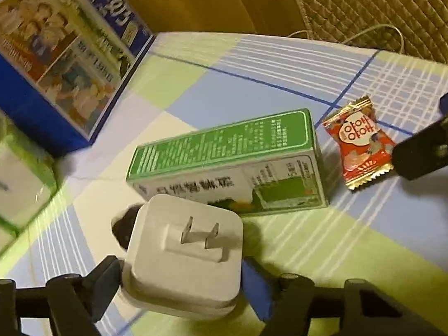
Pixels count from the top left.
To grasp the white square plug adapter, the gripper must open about 5 cm.
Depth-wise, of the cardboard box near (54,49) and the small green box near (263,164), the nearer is the small green box.
